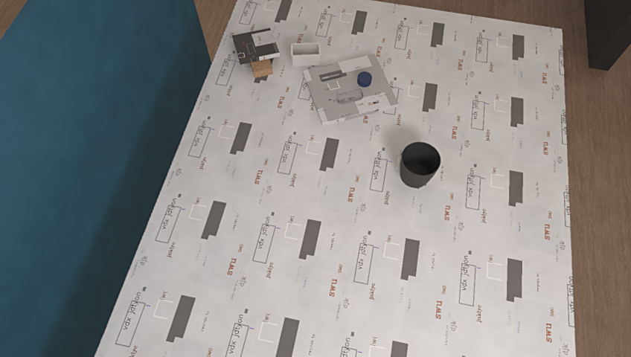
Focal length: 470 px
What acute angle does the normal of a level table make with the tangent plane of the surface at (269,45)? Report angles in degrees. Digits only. 77
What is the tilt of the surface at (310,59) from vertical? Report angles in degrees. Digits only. 1
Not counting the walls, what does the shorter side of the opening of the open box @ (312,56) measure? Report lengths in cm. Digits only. 3
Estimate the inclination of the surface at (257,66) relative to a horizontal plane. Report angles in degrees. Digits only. 0
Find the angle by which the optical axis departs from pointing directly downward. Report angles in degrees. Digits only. 27
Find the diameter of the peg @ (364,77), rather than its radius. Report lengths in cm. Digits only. 3
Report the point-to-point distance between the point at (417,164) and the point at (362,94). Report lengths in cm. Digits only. 21
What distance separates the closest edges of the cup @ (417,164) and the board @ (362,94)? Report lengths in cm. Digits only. 14
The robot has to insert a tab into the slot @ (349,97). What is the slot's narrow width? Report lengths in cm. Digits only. 3
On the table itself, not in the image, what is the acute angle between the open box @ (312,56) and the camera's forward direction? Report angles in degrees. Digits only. 87
